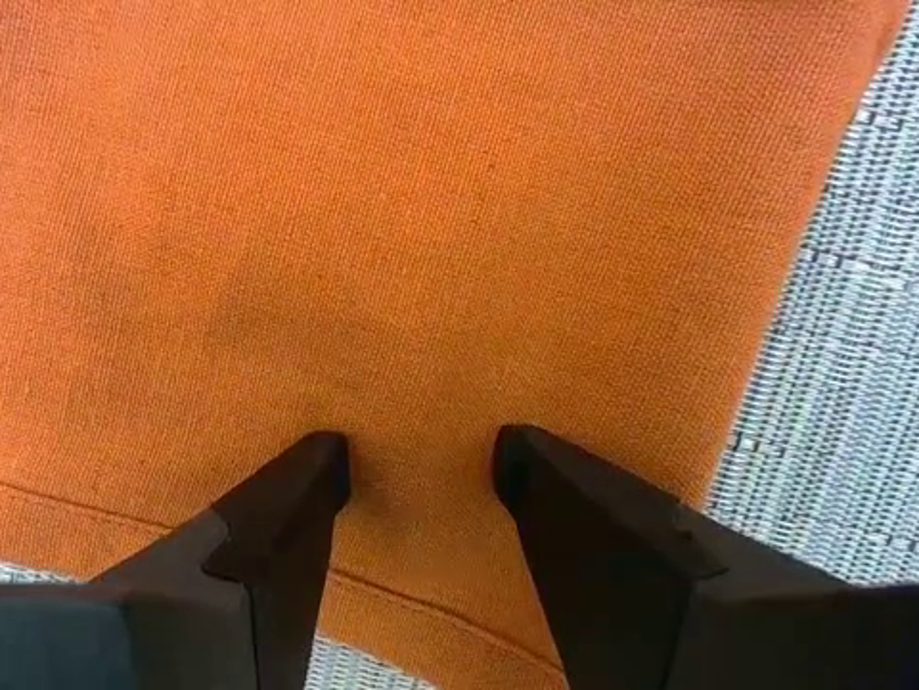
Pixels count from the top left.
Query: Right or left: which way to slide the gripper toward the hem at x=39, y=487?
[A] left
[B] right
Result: A
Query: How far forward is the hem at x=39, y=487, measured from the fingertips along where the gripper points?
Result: 0.5 centimetres.
